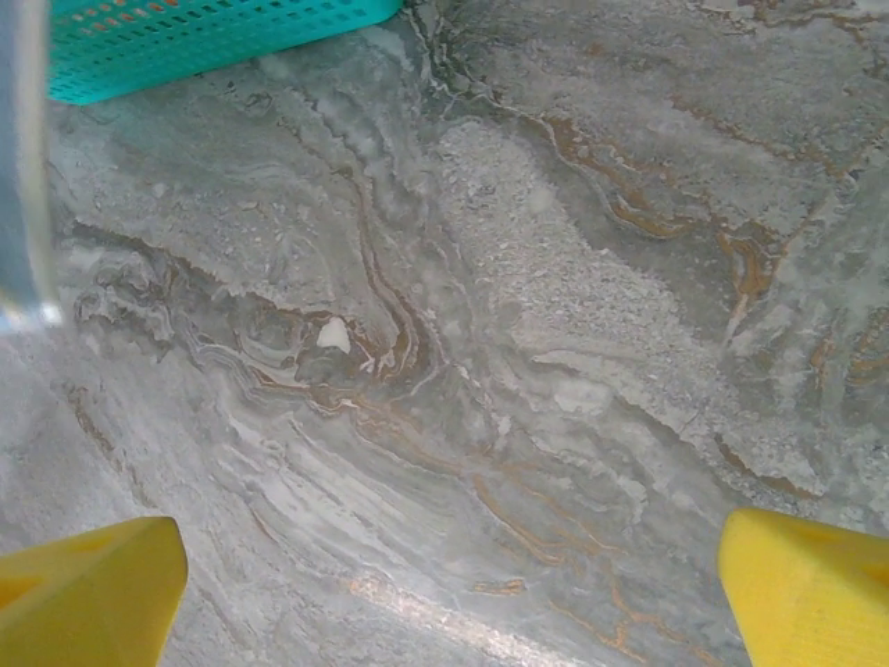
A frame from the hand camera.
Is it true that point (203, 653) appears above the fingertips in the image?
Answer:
No
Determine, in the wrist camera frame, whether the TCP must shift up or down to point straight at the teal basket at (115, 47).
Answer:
Up
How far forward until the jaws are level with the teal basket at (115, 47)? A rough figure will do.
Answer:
28 cm
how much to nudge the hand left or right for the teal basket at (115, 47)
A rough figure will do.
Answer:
Left: 19 cm
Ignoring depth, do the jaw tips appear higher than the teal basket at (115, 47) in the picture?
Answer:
No
